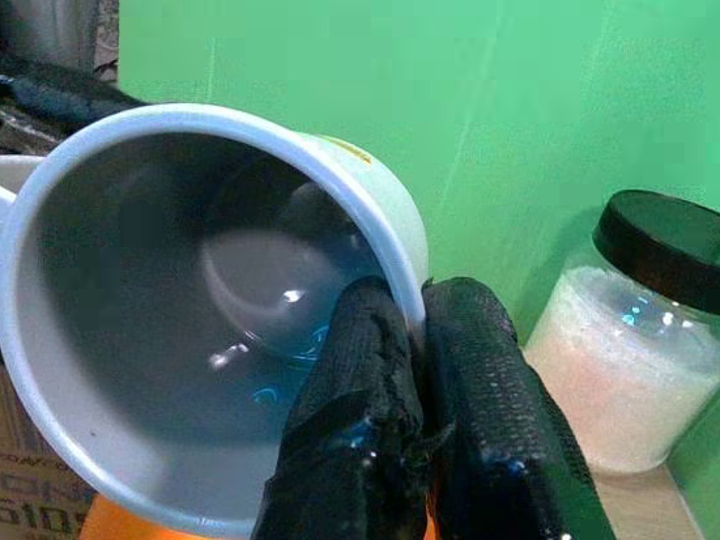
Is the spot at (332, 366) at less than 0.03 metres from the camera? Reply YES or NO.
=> NO
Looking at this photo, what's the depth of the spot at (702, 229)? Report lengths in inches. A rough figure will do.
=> 11
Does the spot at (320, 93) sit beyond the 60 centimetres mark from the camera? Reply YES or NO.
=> NO
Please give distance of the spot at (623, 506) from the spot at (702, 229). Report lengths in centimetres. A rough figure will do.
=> 17
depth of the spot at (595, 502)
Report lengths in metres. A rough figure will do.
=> 0.06
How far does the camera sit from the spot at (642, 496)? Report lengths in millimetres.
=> 321
